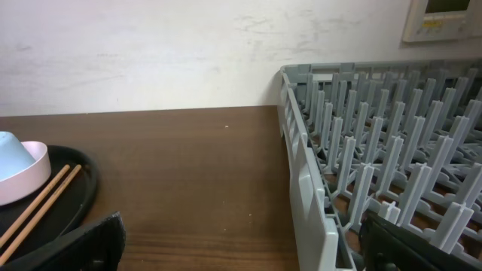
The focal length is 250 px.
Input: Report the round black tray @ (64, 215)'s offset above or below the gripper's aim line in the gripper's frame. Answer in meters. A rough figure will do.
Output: down by 0.17 m
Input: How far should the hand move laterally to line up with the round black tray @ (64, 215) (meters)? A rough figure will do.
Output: left by 0.24 m
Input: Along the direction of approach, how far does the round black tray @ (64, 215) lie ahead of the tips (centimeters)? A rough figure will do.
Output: about 18 cm
